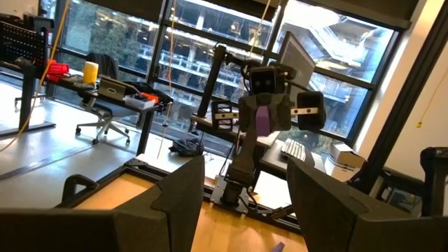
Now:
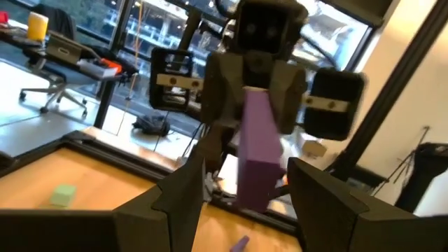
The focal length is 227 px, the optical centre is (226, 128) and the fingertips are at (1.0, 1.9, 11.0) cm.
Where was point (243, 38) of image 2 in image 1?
[254, 88]
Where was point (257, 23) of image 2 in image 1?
[260, 80]
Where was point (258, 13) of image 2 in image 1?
[260, 75]
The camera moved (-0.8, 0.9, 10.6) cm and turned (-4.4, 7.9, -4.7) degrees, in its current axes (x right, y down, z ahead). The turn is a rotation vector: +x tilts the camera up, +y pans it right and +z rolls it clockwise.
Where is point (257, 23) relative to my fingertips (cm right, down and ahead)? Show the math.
Same point in image 1: (260, 80)
Lens distortion: small
With the camera's turn undone = (260, 80) rotated by (4.4, -7.9, 4.7) degrees = (233, 64)
Parallax in y = 64 - 23 = 41 px
Pixels from centre = 64 - 128 = -64 px
Depth = (focal length · move down - pixels from centre · move ahead) / parallax = (227 · 0.9 - (-64) · 10.6) / 41 = (204.3 - (-678.4)) / 41 = 882.7 / 41 = 21.5 cm
Right of the camera = (x - centre x) · depth / focal length = (257 - 226) · 21.5 / 227 = 2.9 cm
Down from the camera = (y - centre y) · depth / focal length = (23 - 128) · 21.5 / 227 = -9.9 cm
From the fingertips = (right, down, depth) - fingertips = (2.9, -9.9, 21.5) - (1.0, 1.9, 11.0) = (1.9, -11.8, 10.5) cm
Between the fingers? no
